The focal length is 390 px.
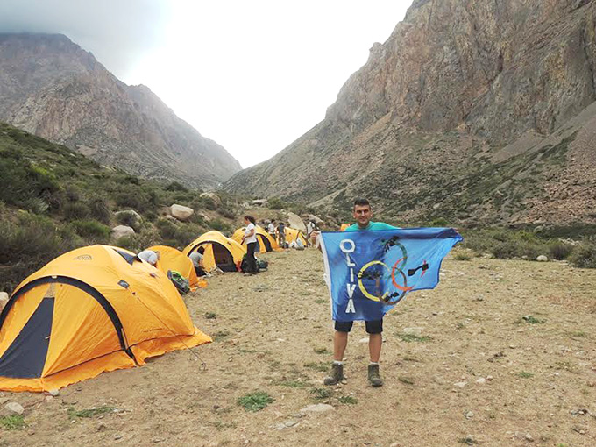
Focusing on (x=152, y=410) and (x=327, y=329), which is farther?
(x=327, y=329)

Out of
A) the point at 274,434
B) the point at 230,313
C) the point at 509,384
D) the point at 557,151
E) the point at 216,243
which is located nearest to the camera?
the point at 274,434

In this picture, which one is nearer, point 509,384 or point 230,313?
point 509,384

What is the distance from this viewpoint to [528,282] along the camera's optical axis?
34.6 feet

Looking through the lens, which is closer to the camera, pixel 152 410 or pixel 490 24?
pixel 152 410

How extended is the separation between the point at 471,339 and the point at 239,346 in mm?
3816

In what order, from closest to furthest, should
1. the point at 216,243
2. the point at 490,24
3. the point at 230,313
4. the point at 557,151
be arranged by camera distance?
the point at 230,313 < the point at 216,243 < the point at 557,151 < the point at 490,24

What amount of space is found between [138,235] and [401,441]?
1492 centimetres

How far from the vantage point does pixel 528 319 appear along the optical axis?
718 cm

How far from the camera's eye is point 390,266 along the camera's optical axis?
507 centimetres

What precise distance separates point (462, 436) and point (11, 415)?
4671 millimetres

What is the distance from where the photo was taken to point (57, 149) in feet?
102

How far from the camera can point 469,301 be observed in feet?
29.4

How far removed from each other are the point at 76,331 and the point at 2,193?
10.6 metres

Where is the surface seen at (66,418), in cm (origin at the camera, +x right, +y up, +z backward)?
(-250, -210, -417)

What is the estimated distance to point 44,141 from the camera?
3203 cm

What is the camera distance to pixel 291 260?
17719mm

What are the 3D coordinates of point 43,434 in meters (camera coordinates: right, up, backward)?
(-2.53, -2.09, -3.84)

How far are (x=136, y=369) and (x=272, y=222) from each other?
20.1m

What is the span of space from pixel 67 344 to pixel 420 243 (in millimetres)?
4922

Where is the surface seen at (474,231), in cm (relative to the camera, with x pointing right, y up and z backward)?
(1666, -79, -3650)

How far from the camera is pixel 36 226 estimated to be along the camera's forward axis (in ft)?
31.7

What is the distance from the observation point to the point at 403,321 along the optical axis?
7.64 metres
